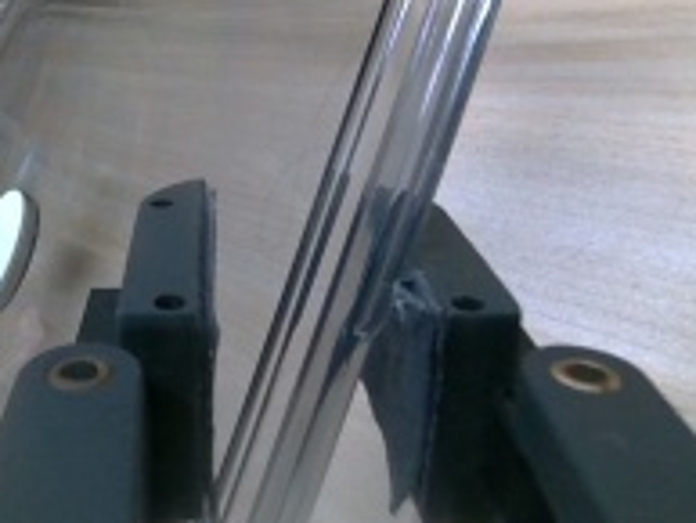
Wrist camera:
**Who's farther from the camera here, the spot at x=679, y=330 or the spot at x=524, y=59?**
spot at x=524, y=59

**How far away does the spot at x=517, y=59 sit from the point where this was shot? [inches]**
5.9

**Tell me how far it is between the spot at x=690, y=398 and the spot at x=524, y=59. [inches]**
2.6

**Between the spot at x=517, y=59 and the spot at x=686, y=409, how far is it? [inches]**
2.7

**the camera and the spot at x=611, y=12 more than 3 inches apart? (Y/N)**
Y.

